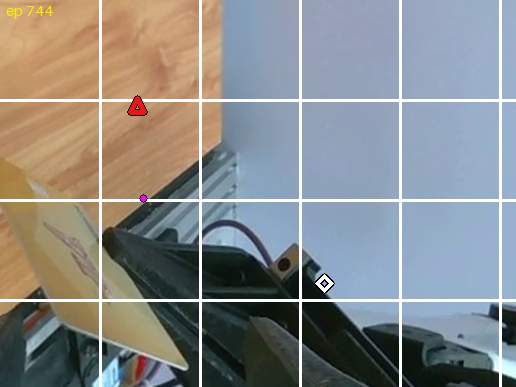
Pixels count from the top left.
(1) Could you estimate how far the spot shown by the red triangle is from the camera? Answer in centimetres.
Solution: around 54.7 cm
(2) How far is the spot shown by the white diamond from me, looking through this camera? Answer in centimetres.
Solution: around 86.5 cm
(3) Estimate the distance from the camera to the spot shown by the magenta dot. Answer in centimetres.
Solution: around 58.0 cm
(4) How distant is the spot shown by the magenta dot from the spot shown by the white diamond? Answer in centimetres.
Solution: around 36.4 cm
